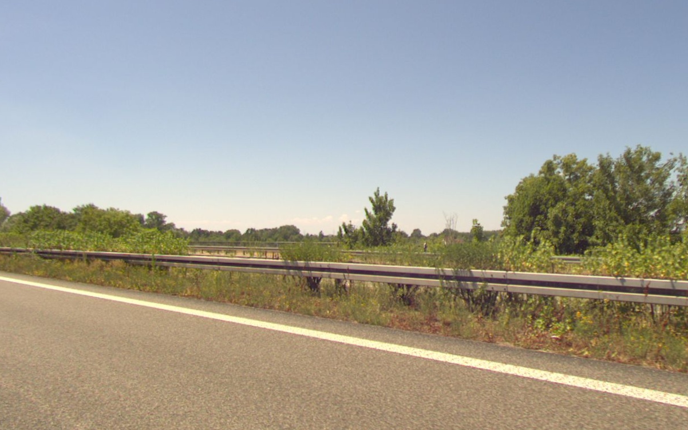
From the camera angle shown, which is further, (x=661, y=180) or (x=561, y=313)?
(x=661, y=180)

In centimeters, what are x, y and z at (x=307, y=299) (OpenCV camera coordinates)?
(-62, 145, 1018)

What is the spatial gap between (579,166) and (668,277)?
32.3m

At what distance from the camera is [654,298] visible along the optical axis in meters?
6.71

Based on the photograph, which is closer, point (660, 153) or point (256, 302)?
point (256, 302)

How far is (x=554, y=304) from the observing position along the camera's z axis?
25.7 feet

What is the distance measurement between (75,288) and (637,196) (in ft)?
92.0

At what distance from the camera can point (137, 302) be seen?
39.9 ft

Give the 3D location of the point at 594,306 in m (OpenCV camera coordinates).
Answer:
(3.53, 1.26, 7.71)

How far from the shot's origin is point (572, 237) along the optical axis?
3202 centimetres

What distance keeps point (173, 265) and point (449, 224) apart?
3143cm

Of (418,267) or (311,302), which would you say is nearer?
(418,267)

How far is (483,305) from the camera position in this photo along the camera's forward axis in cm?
867

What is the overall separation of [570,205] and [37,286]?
28.2 meters

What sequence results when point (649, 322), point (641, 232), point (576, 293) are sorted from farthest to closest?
point (641, 232) > point (576, 293) > point (649, 322)

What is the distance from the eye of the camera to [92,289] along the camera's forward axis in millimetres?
15360

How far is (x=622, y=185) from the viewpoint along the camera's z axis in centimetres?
3127

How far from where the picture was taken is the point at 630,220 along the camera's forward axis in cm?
3089

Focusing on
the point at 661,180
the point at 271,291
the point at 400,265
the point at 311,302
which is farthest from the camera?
the point at 661,180

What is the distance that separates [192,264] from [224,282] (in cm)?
204

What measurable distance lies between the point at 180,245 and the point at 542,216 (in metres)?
24.5

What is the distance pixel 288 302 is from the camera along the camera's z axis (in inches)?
446

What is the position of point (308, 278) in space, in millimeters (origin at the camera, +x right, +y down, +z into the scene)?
(-697, 1291, 12056)
